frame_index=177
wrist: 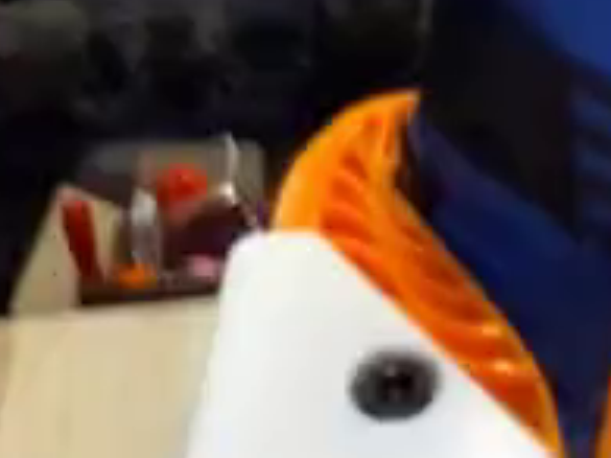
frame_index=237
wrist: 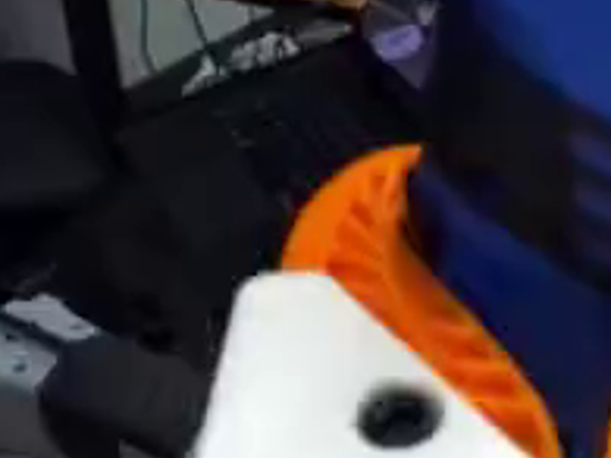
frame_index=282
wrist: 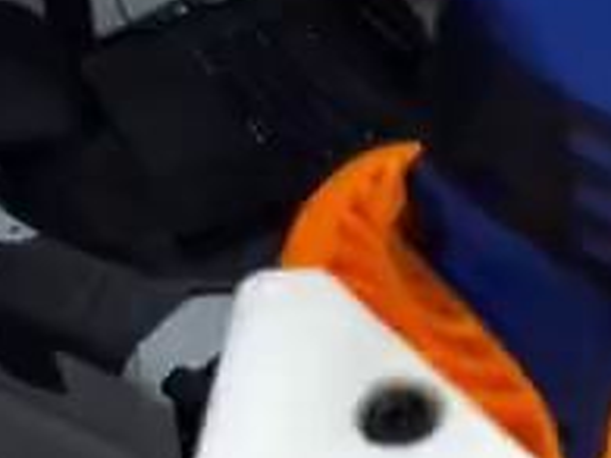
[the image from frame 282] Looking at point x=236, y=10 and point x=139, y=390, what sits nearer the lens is point x=139, y=390.
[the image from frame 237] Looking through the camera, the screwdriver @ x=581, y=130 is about 161 millimeters away.
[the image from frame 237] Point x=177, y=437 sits 538 millimeters from the camera.
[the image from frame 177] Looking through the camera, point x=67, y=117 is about 3157 millimeters away.
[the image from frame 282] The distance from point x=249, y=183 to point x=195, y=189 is 43 millimeters.
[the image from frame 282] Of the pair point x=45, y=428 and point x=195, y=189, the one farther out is point x=195, y=189.
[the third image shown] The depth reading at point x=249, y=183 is 957 millimeters.
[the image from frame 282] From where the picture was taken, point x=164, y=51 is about 1161 millimeters away.
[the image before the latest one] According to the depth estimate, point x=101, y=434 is 561 millimeters from the camera.
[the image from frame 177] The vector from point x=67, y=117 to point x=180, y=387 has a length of 2185 millimeters.
